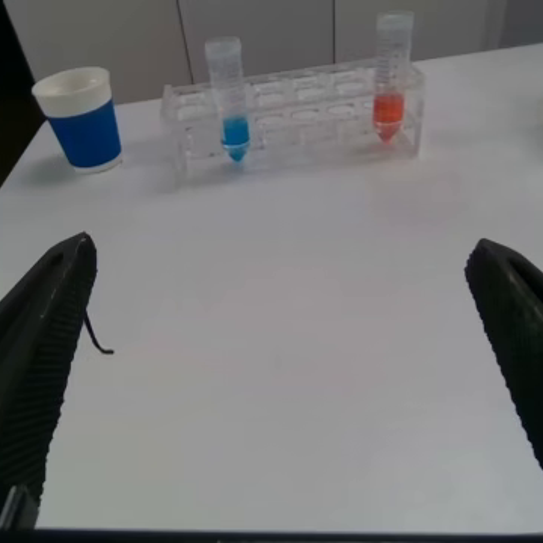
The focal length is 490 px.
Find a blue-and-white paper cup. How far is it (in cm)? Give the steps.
Location: (71, 92)
Endpoints: (68, 71), (88, 172)
Size in the image = √((88 − 68)² + (172 − 71)²) = 103 px
Actual size ≈ 10.5 cm
Depth = focal length × actual size ÷ size in the image = 490 × 10.5 ÷ 103 = 50.0 cm
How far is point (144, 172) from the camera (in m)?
0.512
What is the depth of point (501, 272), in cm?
10.1
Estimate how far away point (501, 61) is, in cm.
60.8
